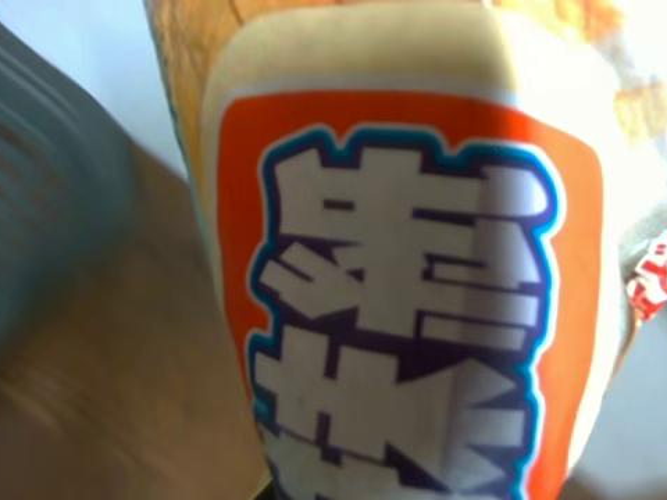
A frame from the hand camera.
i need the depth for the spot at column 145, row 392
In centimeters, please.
about 46.9 cm
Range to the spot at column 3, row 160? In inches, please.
about 19.5 in
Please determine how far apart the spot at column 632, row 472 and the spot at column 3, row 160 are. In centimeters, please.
about 127.2 cm
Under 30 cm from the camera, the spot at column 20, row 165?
no
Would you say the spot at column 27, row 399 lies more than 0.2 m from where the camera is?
yes
